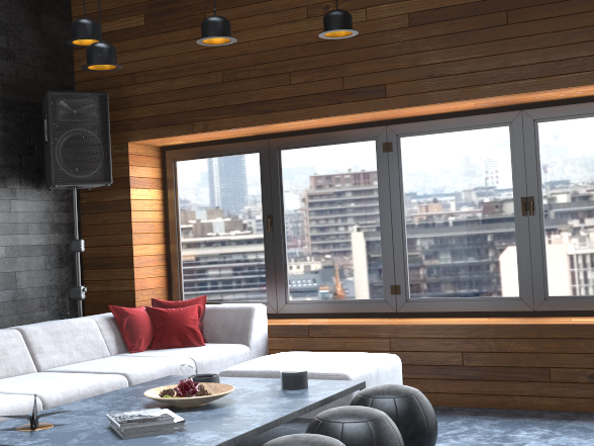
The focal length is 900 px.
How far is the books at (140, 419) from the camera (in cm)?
338.7
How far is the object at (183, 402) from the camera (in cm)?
389.6
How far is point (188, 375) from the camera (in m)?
3.86
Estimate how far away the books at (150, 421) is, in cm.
342.6
